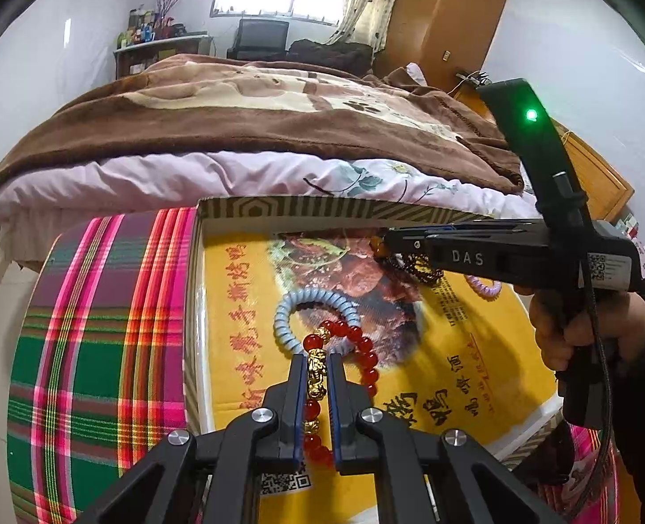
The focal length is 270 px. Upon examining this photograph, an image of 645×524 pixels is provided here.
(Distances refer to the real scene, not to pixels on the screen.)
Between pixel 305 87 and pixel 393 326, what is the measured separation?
0.991 meters

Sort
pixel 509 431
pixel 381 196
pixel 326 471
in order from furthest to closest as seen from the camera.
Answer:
pixel 381 196 → pixel 509 431 → pixel 326 471

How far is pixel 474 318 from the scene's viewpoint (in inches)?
8.25

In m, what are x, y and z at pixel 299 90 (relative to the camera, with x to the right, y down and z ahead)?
(-0.077, -0.616, 0.831)

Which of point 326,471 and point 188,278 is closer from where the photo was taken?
point 326,471

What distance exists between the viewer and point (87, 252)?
0.171m

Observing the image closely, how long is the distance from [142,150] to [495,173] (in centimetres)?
99.1

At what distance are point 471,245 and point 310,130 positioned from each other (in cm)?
52.3

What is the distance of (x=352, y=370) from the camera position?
15.7 centimetres

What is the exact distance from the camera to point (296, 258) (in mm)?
211

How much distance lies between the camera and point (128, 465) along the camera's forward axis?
0.087 meters

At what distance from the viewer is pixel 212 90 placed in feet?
1.942

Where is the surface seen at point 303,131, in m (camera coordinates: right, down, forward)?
(-0.038, -0.278, 0.531)

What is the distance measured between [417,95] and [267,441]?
66.80 inches

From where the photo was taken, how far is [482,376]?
171 millimetres

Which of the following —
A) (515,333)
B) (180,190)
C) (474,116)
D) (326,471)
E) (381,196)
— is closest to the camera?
(326,471)

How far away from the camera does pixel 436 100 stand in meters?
1.272

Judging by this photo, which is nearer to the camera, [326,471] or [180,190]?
[326,471]

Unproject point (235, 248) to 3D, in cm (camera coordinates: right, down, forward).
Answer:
(-6.8, -1.2, 20.7)

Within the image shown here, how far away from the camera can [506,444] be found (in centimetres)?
13.4

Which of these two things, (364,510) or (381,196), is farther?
(381,196)

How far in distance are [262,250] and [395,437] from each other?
17.1 centimetres

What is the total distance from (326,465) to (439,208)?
0.251 meters
